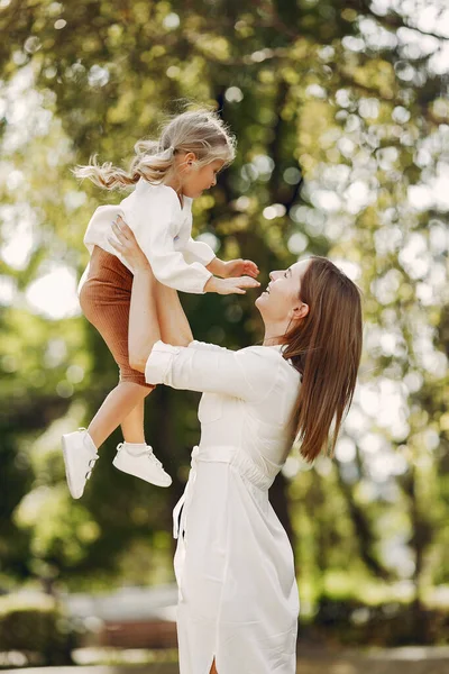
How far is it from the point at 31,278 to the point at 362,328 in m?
19.1

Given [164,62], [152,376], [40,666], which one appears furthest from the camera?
[40,666]

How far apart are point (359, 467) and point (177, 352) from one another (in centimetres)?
2852

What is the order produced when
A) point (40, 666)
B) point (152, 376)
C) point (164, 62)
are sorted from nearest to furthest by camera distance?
point (152, 376) → point (164, 62) → point (40, 666)

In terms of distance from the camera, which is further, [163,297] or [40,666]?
[40,666]

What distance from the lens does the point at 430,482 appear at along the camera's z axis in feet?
164

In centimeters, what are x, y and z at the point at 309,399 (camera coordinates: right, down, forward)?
(26, 19, 625)

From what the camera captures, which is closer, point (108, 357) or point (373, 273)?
point (373, 273)

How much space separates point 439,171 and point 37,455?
1651cm

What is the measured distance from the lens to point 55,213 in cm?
1745

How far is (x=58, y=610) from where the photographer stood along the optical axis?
2737cm

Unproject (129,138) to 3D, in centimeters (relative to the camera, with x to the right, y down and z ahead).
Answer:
(-75, -156, 1581)

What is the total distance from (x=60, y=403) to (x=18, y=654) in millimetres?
8808

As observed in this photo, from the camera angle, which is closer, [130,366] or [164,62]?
[130,366]

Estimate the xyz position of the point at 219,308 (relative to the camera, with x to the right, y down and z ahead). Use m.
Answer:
(-0.07, -0.37, 26.00)

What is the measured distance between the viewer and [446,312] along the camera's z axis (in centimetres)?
1703

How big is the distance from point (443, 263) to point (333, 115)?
5.80 feet

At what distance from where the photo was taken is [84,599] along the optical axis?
77.9m

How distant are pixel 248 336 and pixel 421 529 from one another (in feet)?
56.3

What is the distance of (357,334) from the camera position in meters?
6.43

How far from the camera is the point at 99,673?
21891 millimetres

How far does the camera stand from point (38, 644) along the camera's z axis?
26484 mm

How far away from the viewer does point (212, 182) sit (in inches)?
275
